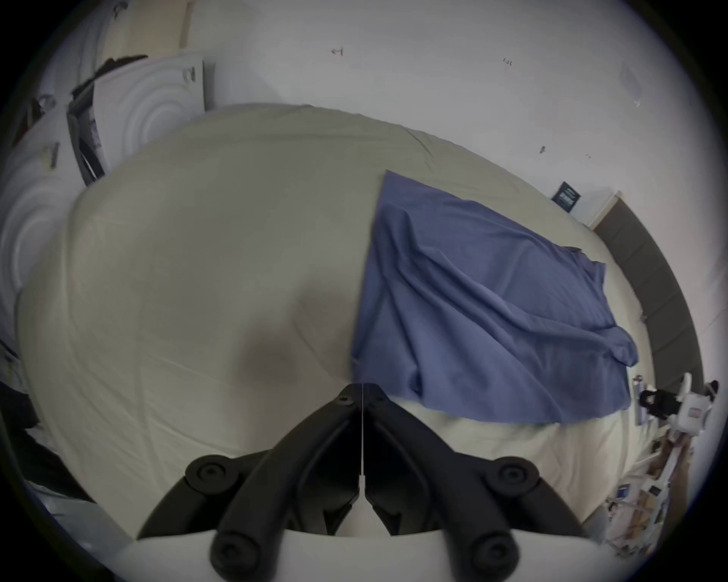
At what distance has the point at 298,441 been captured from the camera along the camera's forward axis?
6.0 cm

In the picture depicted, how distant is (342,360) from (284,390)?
0.056m

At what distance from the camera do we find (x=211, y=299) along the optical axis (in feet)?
0.582

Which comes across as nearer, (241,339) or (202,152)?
(241,339)

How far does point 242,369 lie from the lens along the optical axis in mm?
152

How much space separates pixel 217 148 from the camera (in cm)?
35.9

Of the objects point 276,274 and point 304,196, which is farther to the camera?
point 304,196

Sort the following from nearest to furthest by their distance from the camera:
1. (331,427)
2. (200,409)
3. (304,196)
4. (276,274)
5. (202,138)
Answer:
(331,427), (200,409), (276,274), (304,196), (202,138)

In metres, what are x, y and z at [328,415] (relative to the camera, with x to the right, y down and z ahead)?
(-0.015, 0.050, 0.078)

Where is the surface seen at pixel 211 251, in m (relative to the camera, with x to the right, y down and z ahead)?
(-0.175, -0.047, 0.203)

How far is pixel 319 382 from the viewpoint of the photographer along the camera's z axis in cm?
16.6

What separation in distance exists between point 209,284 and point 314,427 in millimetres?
189

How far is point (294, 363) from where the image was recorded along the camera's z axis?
16.9cm

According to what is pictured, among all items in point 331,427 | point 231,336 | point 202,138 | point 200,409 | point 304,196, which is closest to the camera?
point 331,427

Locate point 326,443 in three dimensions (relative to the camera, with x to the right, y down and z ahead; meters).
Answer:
(-0.013, 0.054, 0.063)

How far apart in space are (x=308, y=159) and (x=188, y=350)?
41.0 cm

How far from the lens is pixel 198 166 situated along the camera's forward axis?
29.7cm

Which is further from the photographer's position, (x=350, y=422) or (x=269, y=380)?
(x=269, y=380)

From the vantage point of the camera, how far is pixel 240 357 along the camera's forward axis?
15.7cm

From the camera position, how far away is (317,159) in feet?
1.292

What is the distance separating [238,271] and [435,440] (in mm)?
224

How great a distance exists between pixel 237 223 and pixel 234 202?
53 mm

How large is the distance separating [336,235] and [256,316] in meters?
0.145
